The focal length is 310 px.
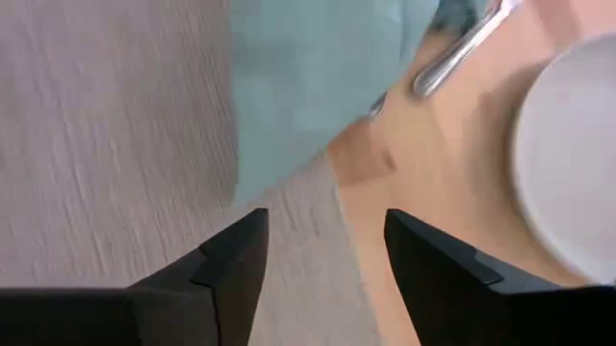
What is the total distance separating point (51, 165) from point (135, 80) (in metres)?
0.090

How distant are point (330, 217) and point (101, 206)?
0.173m

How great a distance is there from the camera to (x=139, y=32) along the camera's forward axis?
0.808 ft

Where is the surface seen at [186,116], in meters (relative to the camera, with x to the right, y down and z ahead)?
(-0.095, -0.045, 0.242)

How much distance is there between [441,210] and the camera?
24.3 cm

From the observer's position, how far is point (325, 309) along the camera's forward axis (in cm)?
23.3

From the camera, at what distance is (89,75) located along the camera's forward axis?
24.2 cm

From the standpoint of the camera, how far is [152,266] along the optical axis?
0.232 meters

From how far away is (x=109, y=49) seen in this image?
24.4 centimetres

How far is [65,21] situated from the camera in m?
0.245

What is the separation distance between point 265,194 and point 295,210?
26 millimetres

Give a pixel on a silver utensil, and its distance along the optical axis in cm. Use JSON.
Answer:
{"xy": [457, 53], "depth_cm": 25.1}

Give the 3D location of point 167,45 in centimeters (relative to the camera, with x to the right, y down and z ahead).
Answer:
(-11.2, -10.2, 24.6)

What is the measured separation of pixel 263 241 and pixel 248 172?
0.490ft

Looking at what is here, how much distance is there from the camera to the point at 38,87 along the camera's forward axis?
9.44 inches
